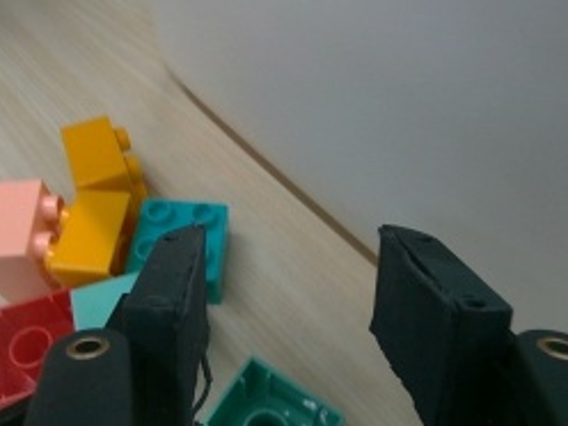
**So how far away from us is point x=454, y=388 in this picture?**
7.4 cm

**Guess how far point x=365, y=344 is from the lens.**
17.0 cm

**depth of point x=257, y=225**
19.7 cm

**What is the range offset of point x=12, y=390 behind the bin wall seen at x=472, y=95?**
2.5 cm

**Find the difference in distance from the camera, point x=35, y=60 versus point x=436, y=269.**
17.4 cm

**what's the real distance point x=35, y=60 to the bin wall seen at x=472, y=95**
23.2 cm

